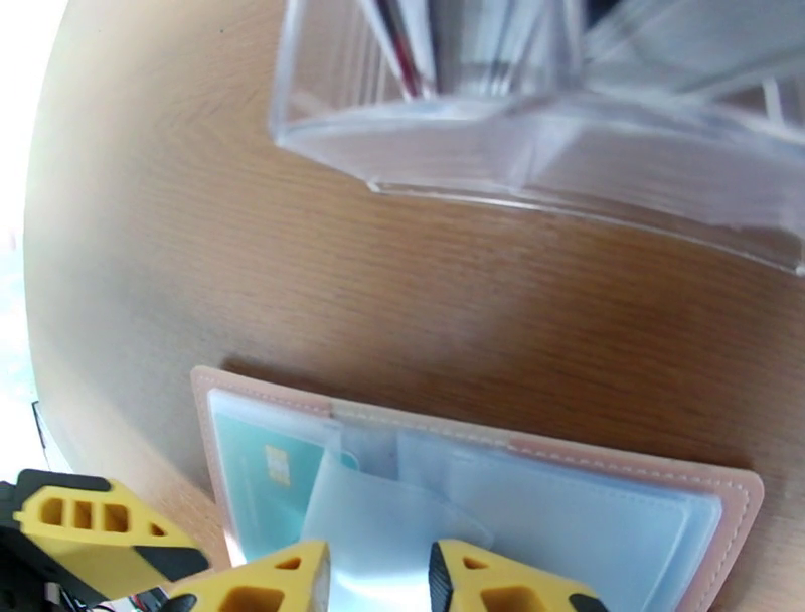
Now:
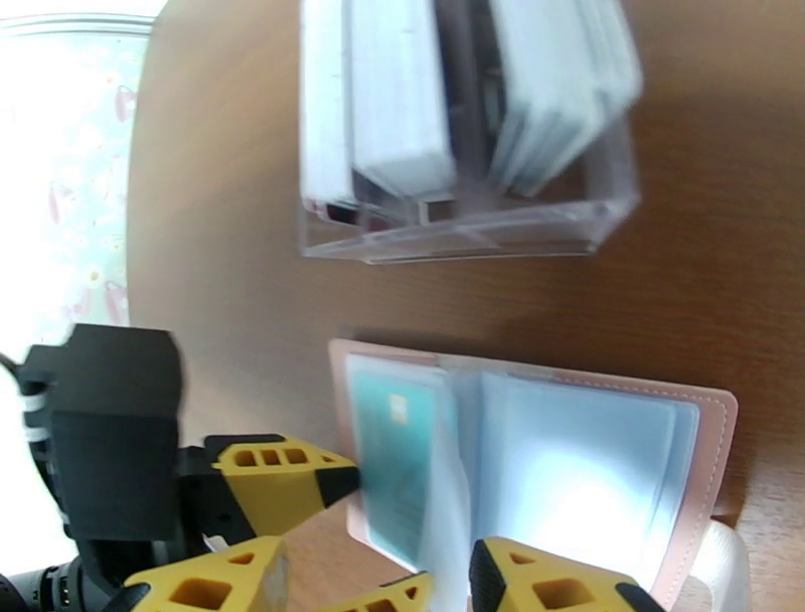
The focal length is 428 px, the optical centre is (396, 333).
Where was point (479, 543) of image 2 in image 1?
on the gripper
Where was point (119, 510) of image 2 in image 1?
moved
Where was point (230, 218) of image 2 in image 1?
[122, 105]
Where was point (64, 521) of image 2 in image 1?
out of view
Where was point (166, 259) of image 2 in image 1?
[56, 167]
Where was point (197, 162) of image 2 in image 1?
[103, 48]
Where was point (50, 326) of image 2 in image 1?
out of view
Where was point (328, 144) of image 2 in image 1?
out of view
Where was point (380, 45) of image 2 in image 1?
out of view
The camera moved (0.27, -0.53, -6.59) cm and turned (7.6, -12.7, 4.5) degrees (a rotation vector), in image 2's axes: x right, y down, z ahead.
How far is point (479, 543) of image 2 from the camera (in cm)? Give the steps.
Match in image 1: it moves with the camera, so can't triangulate
Depth by eye: about 8.5 cm
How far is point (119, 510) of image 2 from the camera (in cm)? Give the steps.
Match in image 1: it moved, so can't triangulate
Depth by eye: about 7.5 cm
